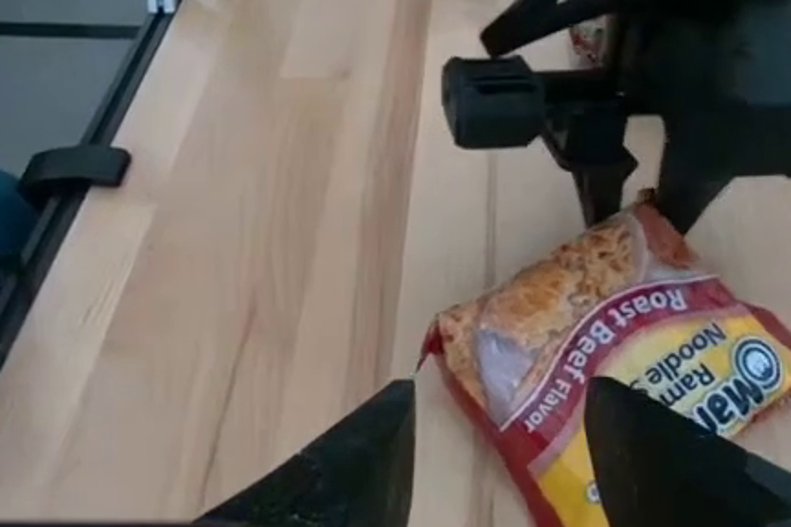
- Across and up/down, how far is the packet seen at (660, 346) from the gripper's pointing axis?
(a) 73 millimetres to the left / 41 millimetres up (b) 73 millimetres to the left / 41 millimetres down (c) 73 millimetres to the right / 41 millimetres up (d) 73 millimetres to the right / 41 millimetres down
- d
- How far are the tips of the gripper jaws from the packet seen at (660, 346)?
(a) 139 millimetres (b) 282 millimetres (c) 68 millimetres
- a
